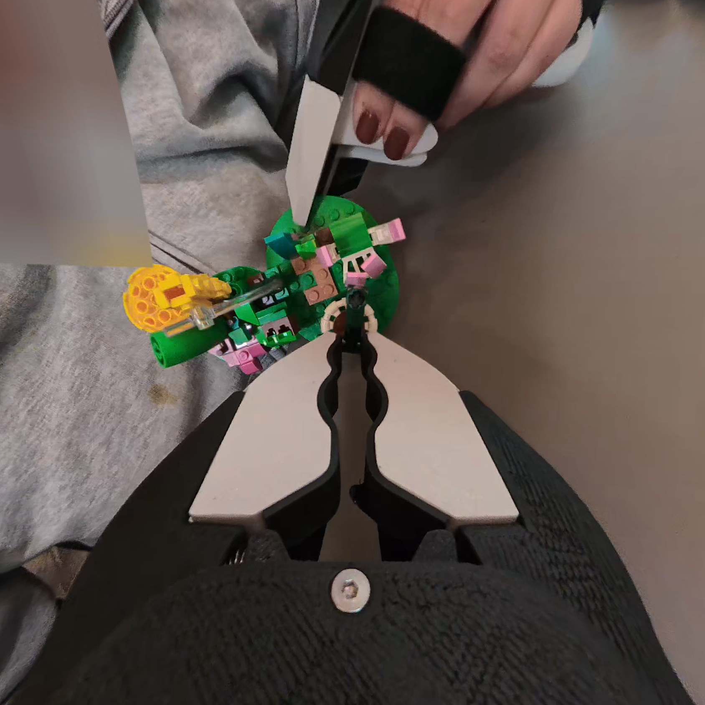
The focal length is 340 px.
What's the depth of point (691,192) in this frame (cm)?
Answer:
Maybe 12.8 centimetres.
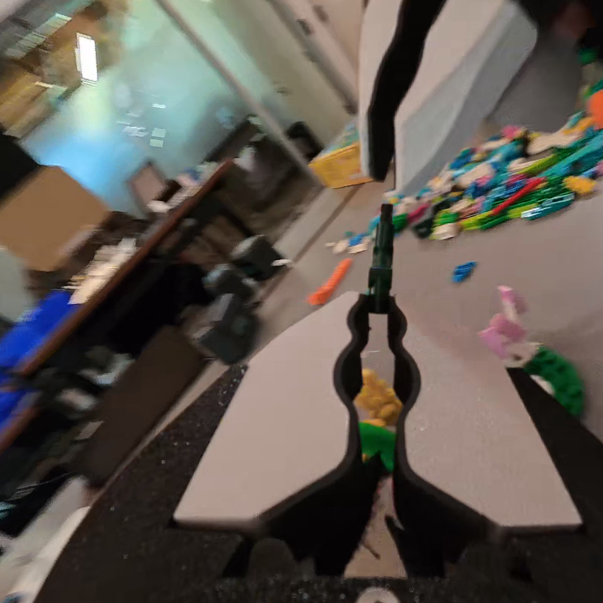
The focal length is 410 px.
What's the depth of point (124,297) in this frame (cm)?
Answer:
Maybe 177.9 centimetres.
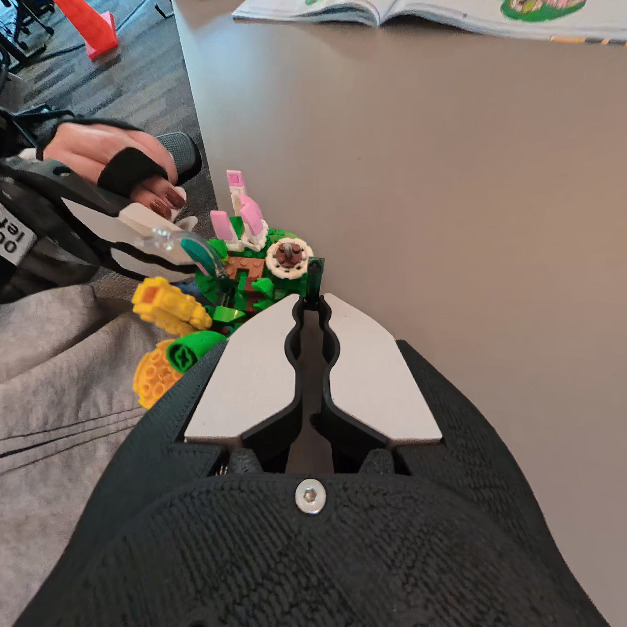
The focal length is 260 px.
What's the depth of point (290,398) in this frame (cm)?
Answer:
Maybe 7.4 centimetres.
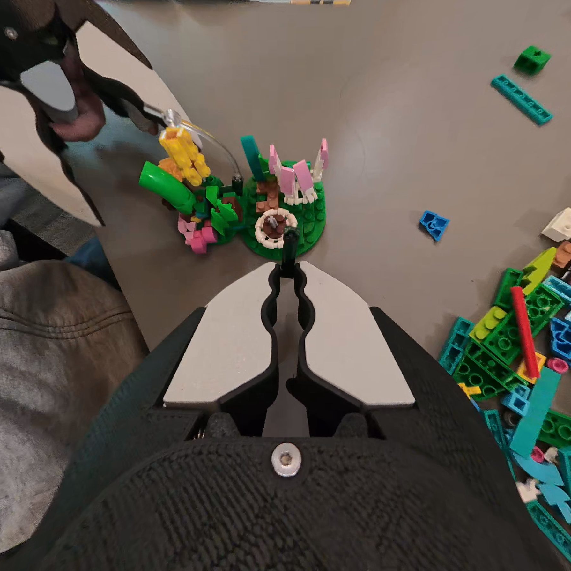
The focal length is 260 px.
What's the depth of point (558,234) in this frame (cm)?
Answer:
Maybe 14.4 centimetres.
